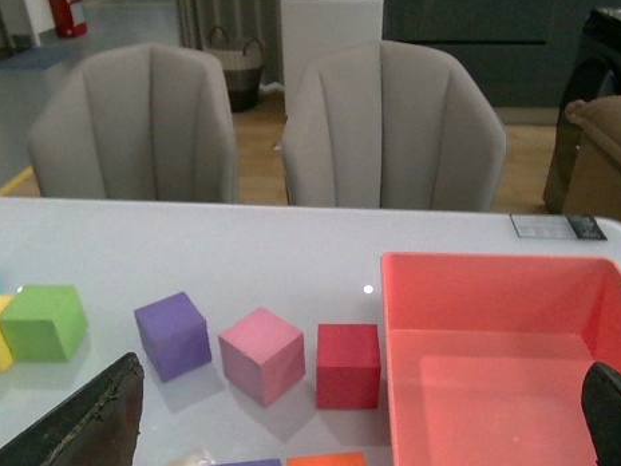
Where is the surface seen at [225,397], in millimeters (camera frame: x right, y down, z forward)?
(-88, 171, 549)

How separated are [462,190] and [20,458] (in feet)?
3.44

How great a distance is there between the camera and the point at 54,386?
0.56 meters

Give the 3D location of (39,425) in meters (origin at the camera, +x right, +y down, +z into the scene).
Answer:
(-0.040, 0.028, 0.077)

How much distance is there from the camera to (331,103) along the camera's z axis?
102.9 centimetres

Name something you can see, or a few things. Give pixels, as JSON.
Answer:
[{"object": "red bin", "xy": [392, 334]}]

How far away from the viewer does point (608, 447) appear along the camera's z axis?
0.291 ft

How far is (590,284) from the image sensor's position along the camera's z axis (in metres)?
0.58

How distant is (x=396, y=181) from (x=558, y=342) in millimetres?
538

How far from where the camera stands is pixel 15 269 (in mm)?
761

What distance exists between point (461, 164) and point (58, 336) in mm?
776

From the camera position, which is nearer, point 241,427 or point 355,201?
point 241,427

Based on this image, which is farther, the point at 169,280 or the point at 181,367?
the point at 169,280

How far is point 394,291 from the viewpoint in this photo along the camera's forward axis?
60.3 centimetres

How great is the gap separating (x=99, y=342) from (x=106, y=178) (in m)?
0.66

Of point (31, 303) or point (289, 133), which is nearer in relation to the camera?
point (31, 303)

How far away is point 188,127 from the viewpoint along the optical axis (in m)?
1.10

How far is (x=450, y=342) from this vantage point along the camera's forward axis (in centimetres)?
60.6
